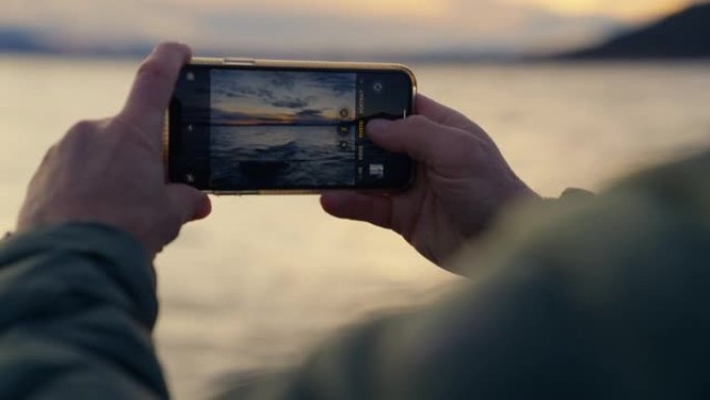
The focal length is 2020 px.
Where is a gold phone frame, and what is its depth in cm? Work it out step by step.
Pixel: (293, 65)
Edges: (164, 126), (415, 86)
Size in pixels = sqrt((415 - 164)^2 + (126 - 86)^2) = 254 px
True size ≈ 14.7 cm
Depth = focal length * true size / size in pixels = 2020 * 14.7 / 254 = 116.9 cm
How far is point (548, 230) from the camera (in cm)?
65.3
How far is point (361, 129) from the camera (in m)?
1.19
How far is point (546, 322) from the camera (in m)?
0.64
